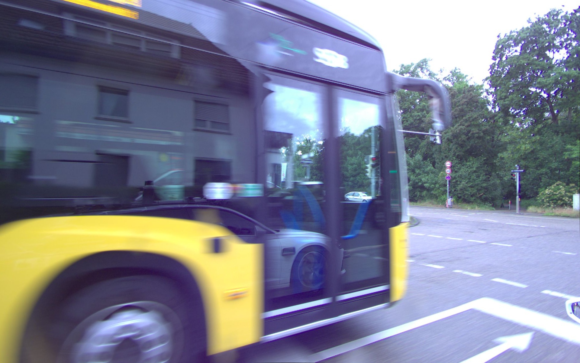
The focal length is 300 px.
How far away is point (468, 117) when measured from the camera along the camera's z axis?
108 feet

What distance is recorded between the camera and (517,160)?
90.1 feet

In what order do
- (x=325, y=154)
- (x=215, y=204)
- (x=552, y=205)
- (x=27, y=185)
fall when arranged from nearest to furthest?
(x=27, y=185), (x=215, y=204), (x=325, y=154), (x=552, y=205)

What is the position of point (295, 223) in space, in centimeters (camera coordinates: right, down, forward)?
(4, 44, 346)

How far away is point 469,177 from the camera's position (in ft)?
105

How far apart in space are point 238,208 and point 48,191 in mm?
1076

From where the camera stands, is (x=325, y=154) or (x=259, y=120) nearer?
(x=325, y=154)

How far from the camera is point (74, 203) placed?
1672mm

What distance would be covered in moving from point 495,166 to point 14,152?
4071 cm

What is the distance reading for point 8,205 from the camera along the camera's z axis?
59.4 inches

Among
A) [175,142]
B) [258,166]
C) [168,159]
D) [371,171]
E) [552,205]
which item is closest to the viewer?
[371,171]

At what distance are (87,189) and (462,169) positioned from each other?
36238 millimetres

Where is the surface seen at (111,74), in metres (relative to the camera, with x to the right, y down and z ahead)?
(-1.07, -0.62, 1.77)

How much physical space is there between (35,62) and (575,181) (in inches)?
1269

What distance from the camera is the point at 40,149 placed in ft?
5.22

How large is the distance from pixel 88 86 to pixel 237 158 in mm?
976

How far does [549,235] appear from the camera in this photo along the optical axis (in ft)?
31.3

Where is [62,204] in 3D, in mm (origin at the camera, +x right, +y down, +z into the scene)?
(-1266, 111, 1636)

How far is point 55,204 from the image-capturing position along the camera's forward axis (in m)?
1.51

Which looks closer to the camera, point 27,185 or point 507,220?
point 27,185

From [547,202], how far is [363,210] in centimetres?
3039

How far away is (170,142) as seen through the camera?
163 inches

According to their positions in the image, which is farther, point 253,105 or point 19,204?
point 253,105
